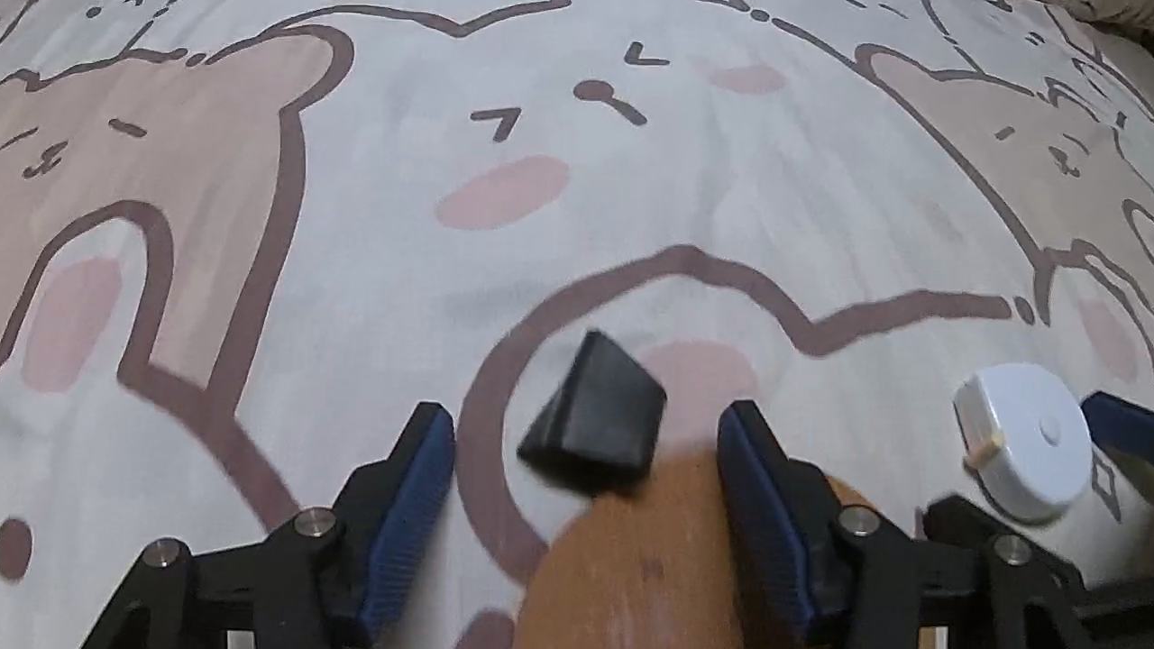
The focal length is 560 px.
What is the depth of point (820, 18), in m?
0.320
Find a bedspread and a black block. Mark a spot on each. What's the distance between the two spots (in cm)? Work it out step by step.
Bedspread: pixel (208, 196), depth ≈ 17.4 cm
Black block: pixel (594, 436), depth ≈ 10.9 cm
Gap across the image ≈ 15.6 cm
Depth gap = 17.4 - 10.9 = 6.5 cm
Distance = sqrt(gap across the image^2 + depth gap^2) = sqrt(15.6^2 + 6.5^2) = 16.9 cm
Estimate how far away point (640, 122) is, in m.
0.214
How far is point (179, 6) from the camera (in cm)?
27.3
